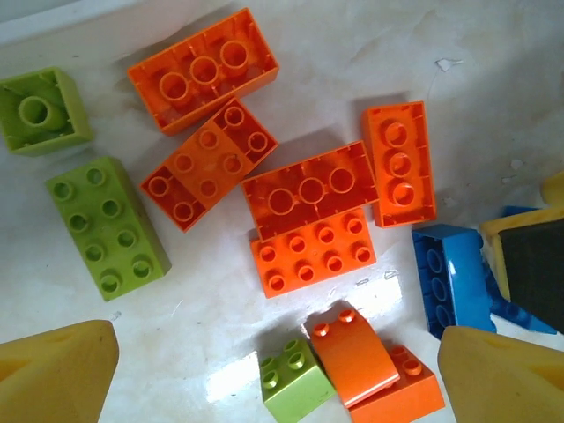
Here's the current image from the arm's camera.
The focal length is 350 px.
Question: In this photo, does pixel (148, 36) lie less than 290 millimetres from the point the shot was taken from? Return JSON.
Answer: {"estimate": true}

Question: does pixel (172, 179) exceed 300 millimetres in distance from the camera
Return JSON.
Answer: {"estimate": false}

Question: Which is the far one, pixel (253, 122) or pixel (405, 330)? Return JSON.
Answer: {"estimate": "pixel (405, 330)"}

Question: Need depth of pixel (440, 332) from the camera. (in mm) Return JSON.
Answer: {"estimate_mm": 195}

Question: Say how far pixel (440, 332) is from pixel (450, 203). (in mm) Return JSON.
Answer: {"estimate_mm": 74}

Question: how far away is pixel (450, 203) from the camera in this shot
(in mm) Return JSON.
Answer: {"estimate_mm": 202}

